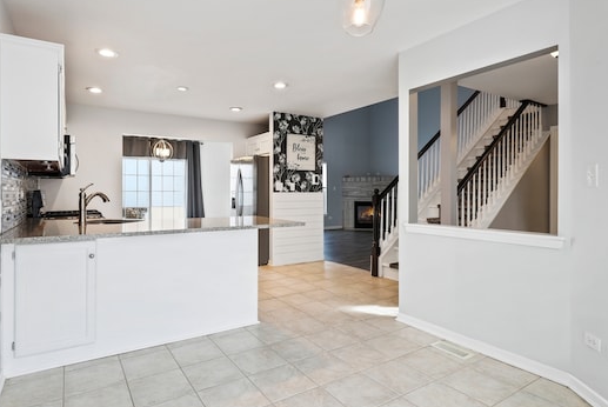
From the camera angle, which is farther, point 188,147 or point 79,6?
point 188,147

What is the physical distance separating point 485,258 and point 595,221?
759mm

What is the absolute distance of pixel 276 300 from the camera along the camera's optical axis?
4.10 metres

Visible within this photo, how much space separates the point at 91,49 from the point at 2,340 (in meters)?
2.46

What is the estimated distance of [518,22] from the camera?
262cm

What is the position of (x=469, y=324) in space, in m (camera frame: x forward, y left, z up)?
(2.97, -1.26, -0.92)

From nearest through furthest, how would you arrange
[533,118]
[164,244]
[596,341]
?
[596,341], [164,244], [533,118]

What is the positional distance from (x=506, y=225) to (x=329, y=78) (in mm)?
3145

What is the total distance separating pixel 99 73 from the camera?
3793mm

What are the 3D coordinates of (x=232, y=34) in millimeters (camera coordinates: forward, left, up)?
(2943, 601, 1404)

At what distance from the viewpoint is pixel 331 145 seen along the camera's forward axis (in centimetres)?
1175

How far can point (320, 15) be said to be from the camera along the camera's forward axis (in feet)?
8.75

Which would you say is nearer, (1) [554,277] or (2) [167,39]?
(1) [554,277]

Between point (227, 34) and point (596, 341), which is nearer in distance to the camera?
point (596, 341)

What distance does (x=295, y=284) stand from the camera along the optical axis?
4828 mm

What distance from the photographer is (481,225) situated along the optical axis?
4.94 metres

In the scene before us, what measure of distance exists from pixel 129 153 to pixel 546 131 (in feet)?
21.3

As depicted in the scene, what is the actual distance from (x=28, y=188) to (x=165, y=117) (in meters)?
2.36

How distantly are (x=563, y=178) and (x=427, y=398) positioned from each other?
1.60m

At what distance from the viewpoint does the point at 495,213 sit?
4977 mm

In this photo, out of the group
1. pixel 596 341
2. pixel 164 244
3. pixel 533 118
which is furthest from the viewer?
pixel 533 118

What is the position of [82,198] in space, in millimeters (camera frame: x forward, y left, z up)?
(2967, 1877, 46)

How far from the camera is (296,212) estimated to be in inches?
245
